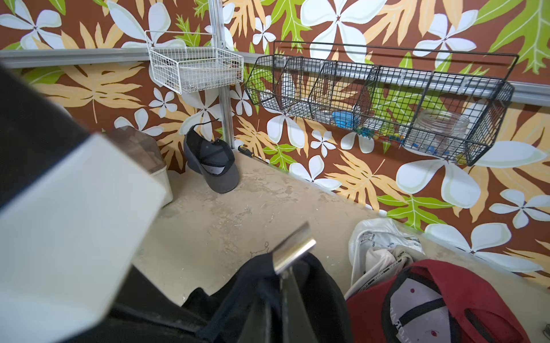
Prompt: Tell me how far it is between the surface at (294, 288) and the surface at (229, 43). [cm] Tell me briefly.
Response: The surface at (229, 43) lies at a distance from the surface at (294, 288) of about 87.4cm.

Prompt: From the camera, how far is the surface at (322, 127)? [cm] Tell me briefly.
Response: Seen from the camera, the surface at (322, 127) lies at a depth of 67.0cm.

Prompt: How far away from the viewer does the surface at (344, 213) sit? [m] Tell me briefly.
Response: The camera sees the surface at (344, 213) at a depth of 0.635m.

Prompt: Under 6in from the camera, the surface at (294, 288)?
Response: Yes.

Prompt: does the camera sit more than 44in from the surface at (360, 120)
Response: No.

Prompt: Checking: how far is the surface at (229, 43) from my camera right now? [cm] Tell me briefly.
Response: Relative to the camera, the surface at (229, 43) sits at a depth of 76.1cm.

